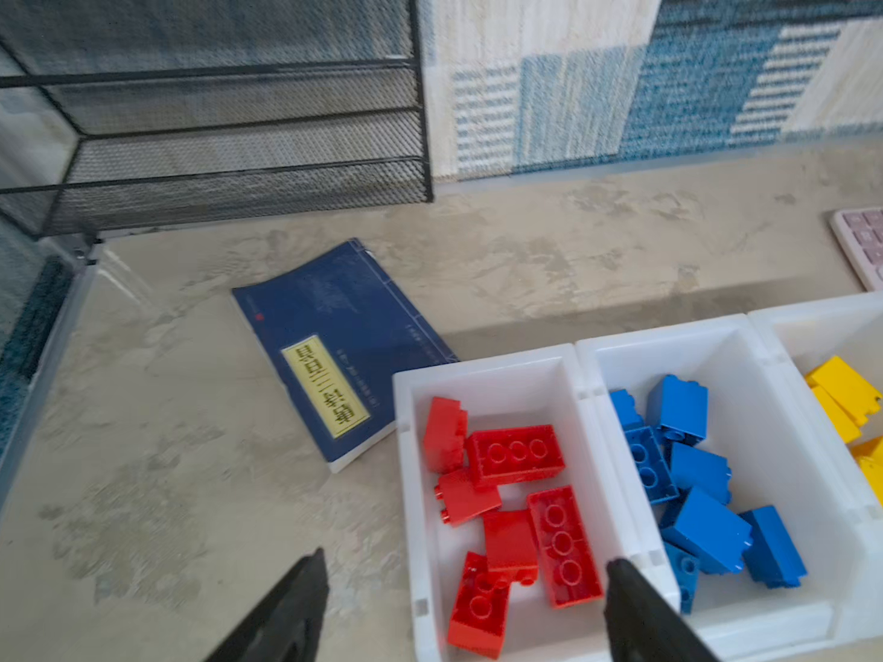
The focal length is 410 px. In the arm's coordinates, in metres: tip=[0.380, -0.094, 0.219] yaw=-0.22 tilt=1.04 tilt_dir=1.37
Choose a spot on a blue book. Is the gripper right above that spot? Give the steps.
Blue book: at (340, 350)
Going straight down, the gripper lands at: (473, 614)
Offset right in the image ~ -0.109 m
Offset up in the image ~ 0.177 m
Image right, in the arm's axes = (cos(yaw), sin(yaw)) = (cos(-0.22), sin(-0.22)) = (0.976, -0.218)
Image up, in the arm's axes = (-sin(yaw), cos(yaw)) = (0.218, 0.976)
Move = offset right * image right + offset up * image up = -0.109 * (0.976, -0.218) + 0.177 * (0.218, 0.976) = (-0.068, 0.197) m
New position = tip + move = (0.380, -0.094) + (-0.068, 0.197) = (0.312, 0.103) m
Length of the move = sqrt((-0.068)**2 + 0.197**2) = 0.208 m
Lined up (within 0.02 m)? 0.208 >= 0.02, so no
